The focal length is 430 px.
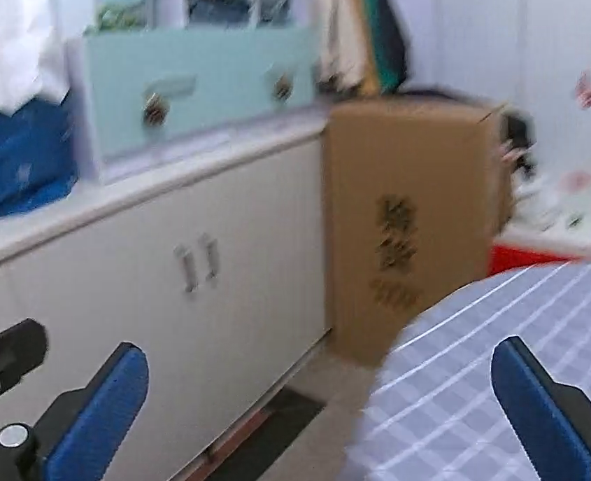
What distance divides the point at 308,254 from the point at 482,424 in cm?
96.8

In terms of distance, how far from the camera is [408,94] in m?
1.453

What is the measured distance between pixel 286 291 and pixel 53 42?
2.841 ft

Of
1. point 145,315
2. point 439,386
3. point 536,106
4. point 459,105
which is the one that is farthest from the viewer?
point 536,106

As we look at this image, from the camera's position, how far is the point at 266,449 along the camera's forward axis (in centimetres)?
110.4

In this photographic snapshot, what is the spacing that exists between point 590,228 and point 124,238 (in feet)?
4.951

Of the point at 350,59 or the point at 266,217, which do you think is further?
the point at 350,59

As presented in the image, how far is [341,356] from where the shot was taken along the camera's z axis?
4.792ft

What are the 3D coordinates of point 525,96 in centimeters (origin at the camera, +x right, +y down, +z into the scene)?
(87.1, -54.2, 141.0)

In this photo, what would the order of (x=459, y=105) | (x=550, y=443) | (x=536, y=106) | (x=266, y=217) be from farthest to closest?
(x=536, y=106) > (x=459, y=105) > (x=266, y=217) > (x=550, y=443)

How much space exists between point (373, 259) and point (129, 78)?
0.814 m

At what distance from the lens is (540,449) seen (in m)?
0.078

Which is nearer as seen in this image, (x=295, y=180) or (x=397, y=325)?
(x=295, y=180)

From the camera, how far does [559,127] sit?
1.377m

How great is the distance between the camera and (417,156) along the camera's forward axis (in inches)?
40.77

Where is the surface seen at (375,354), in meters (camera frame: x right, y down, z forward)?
(0.258, 0.376, 1.369)

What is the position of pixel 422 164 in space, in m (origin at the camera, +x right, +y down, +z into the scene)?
(0.316, -0.189, 1.040)

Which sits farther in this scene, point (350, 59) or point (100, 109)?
point (350, 59)

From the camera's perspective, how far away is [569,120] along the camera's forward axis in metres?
1.343

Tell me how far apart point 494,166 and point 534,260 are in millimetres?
445

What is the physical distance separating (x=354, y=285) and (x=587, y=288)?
2.855 ft

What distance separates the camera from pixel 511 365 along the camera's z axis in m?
0.097

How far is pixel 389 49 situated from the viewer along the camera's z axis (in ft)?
4.145
